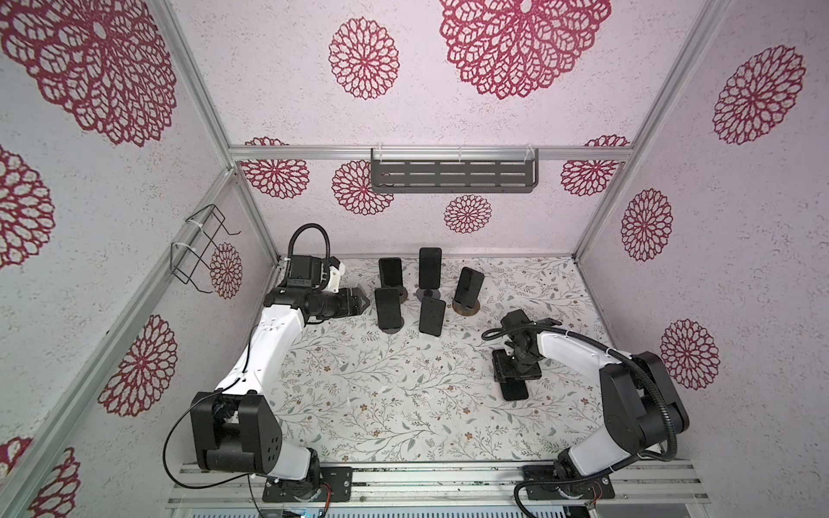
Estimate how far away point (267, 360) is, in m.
0.48
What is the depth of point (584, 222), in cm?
117.6
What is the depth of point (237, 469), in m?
0.44
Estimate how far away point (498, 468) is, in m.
0.79
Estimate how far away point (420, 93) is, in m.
0.84
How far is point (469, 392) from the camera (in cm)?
90.2
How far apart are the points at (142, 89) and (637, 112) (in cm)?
119.4
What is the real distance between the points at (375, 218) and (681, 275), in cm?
91.4
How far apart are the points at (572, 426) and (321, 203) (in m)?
1.02
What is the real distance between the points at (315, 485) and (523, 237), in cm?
104.5
